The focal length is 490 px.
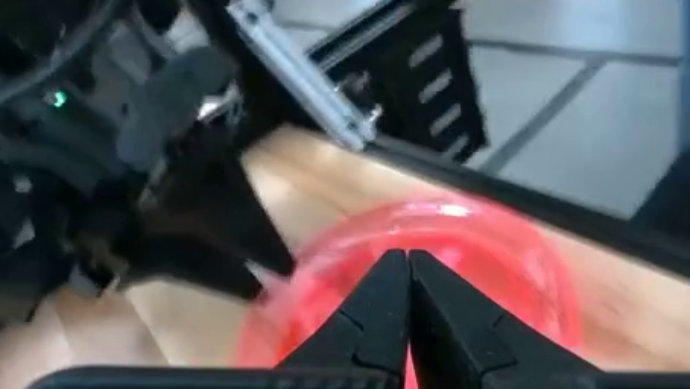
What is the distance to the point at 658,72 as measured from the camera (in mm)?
1603

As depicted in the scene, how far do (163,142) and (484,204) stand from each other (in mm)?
176

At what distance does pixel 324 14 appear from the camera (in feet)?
11.111

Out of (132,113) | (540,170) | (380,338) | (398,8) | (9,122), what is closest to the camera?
(380,338)

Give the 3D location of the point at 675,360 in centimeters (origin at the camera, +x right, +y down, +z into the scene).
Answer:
(12.4, 6.3, 17.9)

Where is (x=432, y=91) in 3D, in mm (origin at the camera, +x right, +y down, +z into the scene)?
(95, -111, 529)

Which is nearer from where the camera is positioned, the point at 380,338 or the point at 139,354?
the point at 380,338

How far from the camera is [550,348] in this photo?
0.062m

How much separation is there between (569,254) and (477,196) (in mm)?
67

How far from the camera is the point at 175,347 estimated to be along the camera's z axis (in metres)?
0.281

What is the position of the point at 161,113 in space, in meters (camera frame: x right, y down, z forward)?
(-0.067, -0.030, 0.182)

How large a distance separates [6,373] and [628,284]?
14.21 inches

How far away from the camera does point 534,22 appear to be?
2157 millimetres

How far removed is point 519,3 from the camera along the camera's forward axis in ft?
7.738

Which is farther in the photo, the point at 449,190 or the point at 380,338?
the point at 449,190

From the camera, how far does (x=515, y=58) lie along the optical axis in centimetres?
203.1

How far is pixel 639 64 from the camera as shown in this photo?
1671 millimetres

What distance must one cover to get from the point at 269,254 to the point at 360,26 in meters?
0.335

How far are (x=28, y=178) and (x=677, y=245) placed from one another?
0.281m

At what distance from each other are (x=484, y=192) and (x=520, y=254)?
0.175 ft

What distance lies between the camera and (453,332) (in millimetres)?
68

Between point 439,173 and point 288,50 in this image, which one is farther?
point 288,50

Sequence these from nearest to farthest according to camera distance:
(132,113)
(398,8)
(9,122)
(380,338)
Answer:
(380,338) → (132,113) → (9,122) → (398,8)
